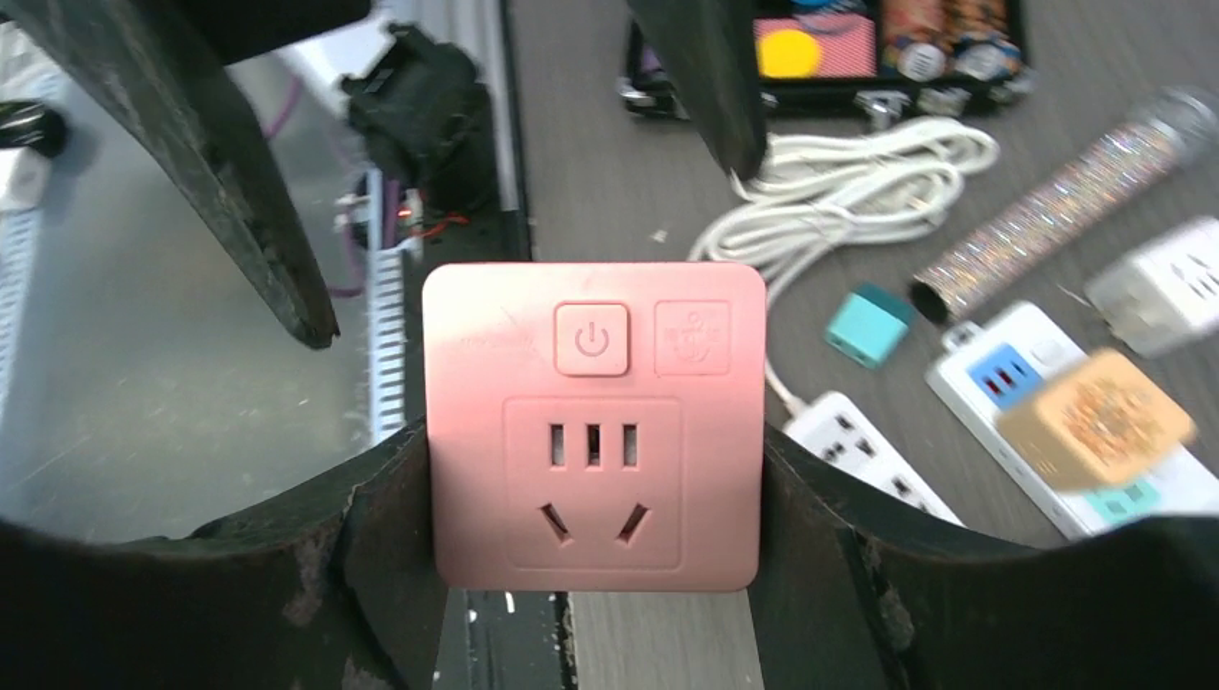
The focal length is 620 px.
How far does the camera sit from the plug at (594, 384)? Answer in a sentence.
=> Its depth is about 10.6 centimetres.
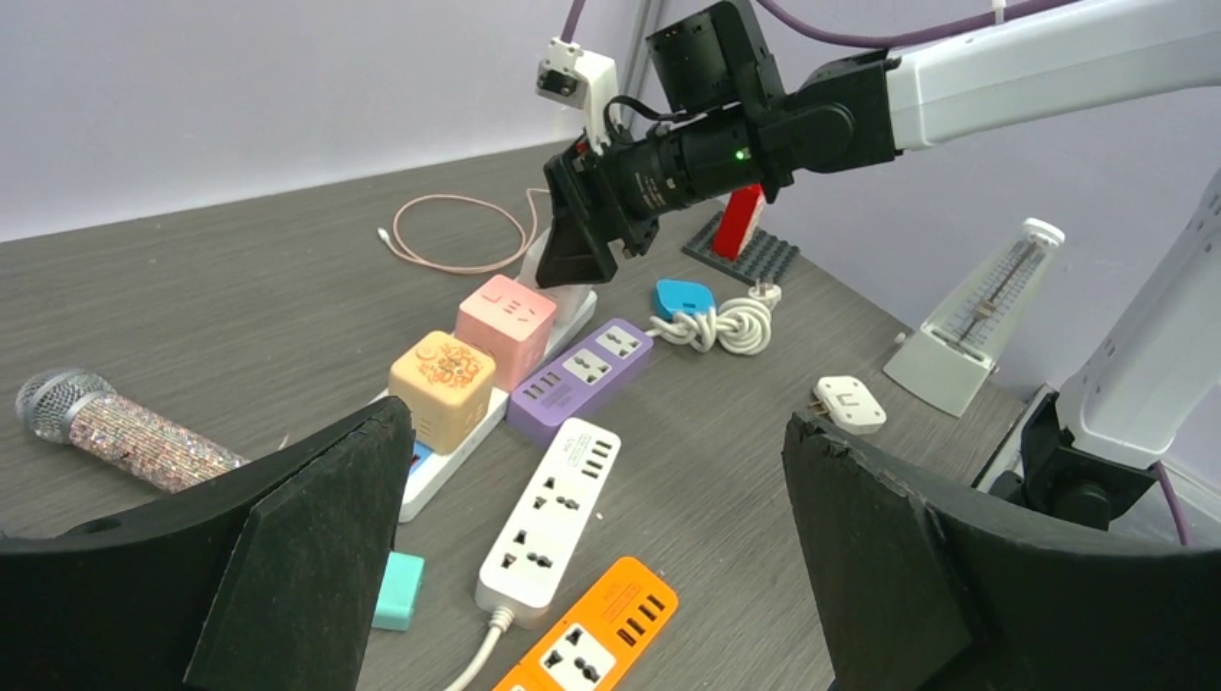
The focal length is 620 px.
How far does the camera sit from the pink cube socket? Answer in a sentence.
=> Its depth is about 48.1 centimetres.
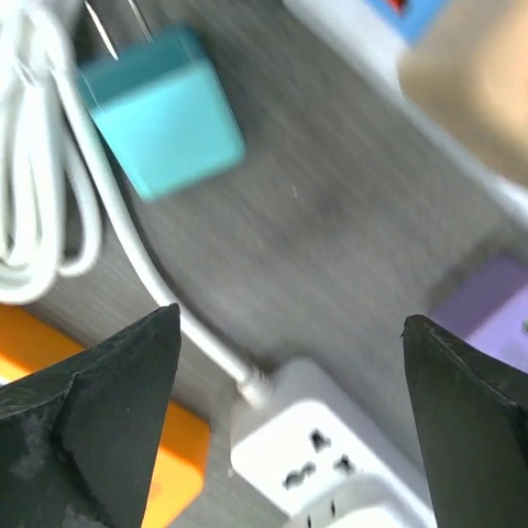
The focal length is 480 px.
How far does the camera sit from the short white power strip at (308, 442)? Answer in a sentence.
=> Its depth is about 19.9 centimetres.
